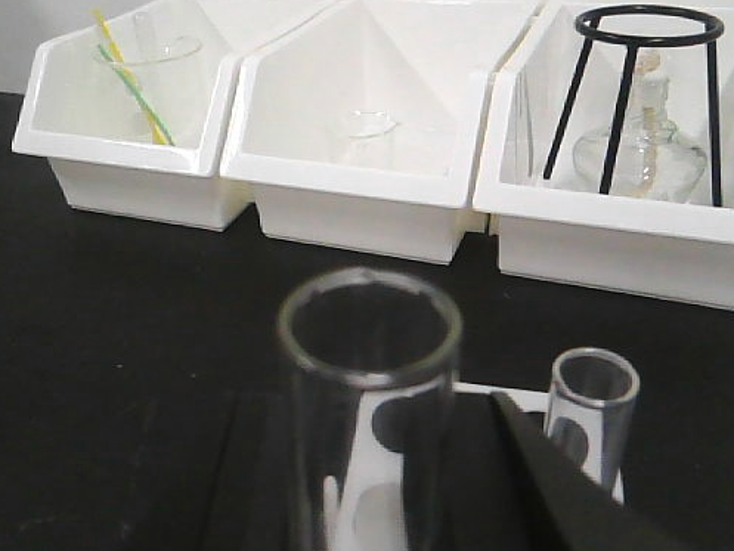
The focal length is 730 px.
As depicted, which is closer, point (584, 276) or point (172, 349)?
point (172, 349)

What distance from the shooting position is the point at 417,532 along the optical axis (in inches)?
3.56

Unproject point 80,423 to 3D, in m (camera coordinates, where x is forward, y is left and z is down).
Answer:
(0.347, 0.135, 0.070)

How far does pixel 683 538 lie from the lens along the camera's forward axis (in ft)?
0.933

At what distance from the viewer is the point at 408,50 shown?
1.963 ft

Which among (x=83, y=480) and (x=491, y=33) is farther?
(x=491, y=33)

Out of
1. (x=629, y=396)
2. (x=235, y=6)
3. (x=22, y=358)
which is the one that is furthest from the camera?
(x=235, y=6)

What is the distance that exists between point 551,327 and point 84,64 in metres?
0.377

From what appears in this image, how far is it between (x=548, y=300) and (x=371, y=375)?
0.353 metres

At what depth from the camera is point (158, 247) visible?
1.604 feet

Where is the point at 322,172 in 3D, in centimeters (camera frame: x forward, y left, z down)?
(43.0, 2.6, -6.1)

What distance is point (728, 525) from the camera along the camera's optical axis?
0.289m

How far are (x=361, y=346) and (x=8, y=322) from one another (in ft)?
1.262

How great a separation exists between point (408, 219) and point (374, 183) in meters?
0.034

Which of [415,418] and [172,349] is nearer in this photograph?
[415,418]

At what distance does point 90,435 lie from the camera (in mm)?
341

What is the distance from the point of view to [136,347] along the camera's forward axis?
39.6cm

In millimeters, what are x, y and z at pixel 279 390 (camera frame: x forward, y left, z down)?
(351, 41, 55)

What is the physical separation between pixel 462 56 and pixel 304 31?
0.142 metres

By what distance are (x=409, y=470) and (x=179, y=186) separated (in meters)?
0.425

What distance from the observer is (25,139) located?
1.630 ft

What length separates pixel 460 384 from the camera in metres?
0.358

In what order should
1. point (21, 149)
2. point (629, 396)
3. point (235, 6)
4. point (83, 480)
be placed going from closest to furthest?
point (629, 396)
point (83, 480)
point (21, 149)
point (235, 6)
